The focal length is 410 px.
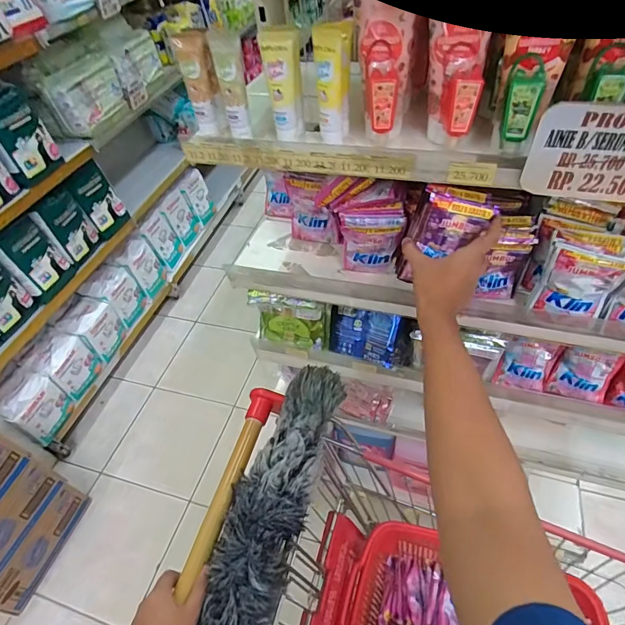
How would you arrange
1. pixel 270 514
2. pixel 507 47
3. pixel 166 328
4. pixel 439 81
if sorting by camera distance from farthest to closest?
1. pixel 166 328
2. pixel 270 514
3. pixel 439 81
4. pixel 507 47

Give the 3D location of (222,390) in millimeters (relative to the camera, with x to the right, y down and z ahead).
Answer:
(-432, 376, 1962)

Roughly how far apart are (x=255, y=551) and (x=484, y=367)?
48.0 centimetres

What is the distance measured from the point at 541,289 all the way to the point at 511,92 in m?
0.288

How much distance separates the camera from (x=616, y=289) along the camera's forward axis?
0.549 metres

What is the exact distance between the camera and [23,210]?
142.9 cm

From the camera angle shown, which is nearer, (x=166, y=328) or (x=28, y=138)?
(x=28, y=138)

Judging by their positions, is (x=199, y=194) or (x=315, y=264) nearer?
(x=315, y=264)

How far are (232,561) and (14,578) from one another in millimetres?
1327

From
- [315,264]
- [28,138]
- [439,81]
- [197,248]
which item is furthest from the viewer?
[197,248]

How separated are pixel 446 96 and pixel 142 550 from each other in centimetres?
168.4

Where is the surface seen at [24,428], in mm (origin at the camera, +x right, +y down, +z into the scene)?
(-1078, 435, 1529)

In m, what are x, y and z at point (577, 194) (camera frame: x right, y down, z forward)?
(0.294, -0.130, 0.452)

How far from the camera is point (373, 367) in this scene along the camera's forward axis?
2.708 ft

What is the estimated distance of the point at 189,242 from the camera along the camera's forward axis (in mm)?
2433

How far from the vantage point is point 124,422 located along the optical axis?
1.835 m

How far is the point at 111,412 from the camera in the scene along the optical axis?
185.1 cm

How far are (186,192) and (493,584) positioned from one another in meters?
2.426

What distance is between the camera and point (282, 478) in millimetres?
551

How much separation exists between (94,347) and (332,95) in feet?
5.458

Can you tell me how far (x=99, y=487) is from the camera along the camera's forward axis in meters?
1.645

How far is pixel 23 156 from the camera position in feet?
4.537
